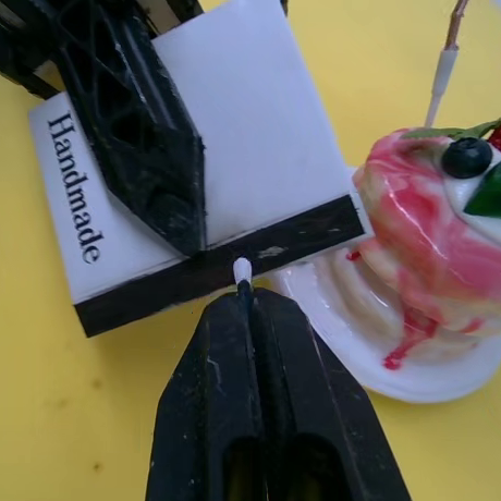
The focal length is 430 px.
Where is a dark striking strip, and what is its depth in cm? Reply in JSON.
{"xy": [330, 223], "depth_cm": 10.9}
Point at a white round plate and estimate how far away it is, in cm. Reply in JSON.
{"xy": [422, 381], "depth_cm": 17.2}
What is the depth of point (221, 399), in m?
0.062
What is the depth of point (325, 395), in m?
0.062
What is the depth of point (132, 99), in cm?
11.1
